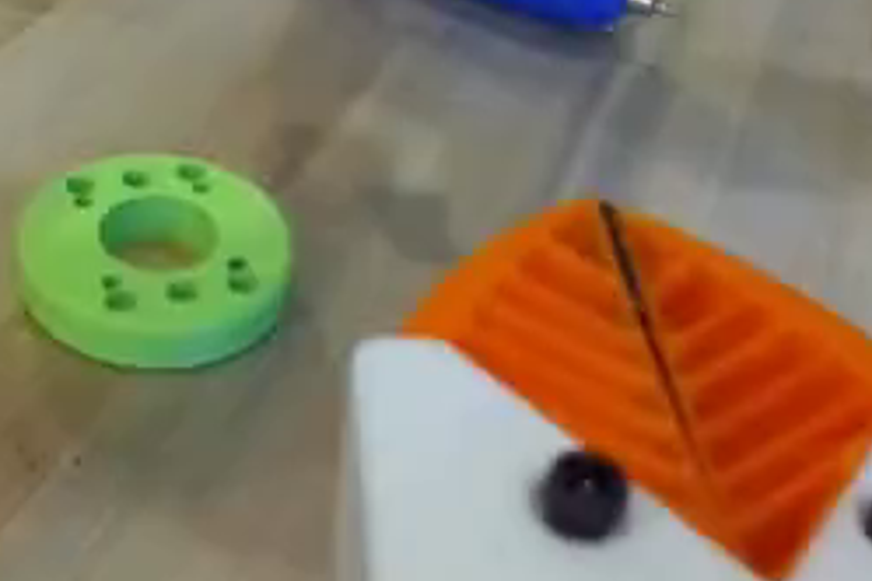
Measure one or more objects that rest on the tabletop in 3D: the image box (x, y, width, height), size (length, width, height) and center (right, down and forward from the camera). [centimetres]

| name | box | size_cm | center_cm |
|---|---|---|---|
| green plastic ring | [18, 154, 273, 217] | [8.4, 8.4, 2.0] | [-9.1, -0.8, 40.4] |

